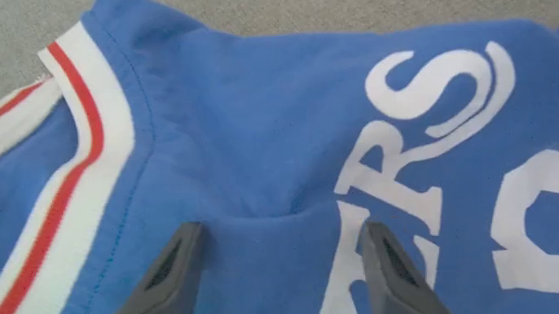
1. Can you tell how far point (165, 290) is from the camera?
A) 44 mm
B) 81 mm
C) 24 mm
B
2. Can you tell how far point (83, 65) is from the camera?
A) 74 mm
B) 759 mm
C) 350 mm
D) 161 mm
D
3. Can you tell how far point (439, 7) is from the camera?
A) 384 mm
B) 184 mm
B
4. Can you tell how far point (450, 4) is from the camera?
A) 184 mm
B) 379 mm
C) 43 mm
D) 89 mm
A
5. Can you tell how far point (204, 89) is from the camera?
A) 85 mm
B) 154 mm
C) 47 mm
B
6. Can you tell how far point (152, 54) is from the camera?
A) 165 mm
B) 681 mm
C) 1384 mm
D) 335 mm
A
